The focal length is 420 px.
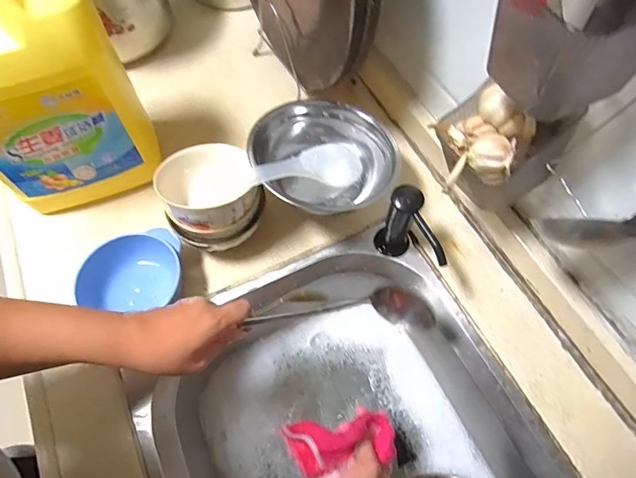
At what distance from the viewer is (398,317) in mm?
448

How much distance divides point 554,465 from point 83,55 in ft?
2.109

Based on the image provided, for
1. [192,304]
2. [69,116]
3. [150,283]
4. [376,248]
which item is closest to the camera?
[192,304]

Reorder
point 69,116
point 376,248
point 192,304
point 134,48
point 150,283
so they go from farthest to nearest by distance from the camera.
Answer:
1. point 134,48
2. point 376,248
3. point 150,283
4. point 69,116
5. point 192,304

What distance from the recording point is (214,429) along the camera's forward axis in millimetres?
563

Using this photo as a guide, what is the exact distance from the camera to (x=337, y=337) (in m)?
0.633

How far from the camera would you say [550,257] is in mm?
499

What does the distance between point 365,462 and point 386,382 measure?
6.86 inches

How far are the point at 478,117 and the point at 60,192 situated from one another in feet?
1.680

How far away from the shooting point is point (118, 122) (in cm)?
49.3

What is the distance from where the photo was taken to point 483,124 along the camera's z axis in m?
0.413

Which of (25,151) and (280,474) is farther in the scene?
(280,474)

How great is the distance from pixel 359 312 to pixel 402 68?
0.358m

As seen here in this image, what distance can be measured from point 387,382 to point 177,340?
0.342 m

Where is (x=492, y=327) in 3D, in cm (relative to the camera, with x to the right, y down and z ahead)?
(21.0, 10.6, 50.5)

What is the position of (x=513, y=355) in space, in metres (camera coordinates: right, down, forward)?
(0.227, 0.135, 0.489)

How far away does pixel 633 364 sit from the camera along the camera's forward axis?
0.440 metres

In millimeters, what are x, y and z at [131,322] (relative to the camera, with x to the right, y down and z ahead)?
(-167, 74, 376)

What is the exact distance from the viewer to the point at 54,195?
0.549 meters

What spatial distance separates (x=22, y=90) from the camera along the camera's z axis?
1.364 feet

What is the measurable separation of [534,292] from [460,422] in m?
0.210

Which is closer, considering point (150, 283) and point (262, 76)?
point (150, 283)

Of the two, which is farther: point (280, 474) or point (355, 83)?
point (355, 83)
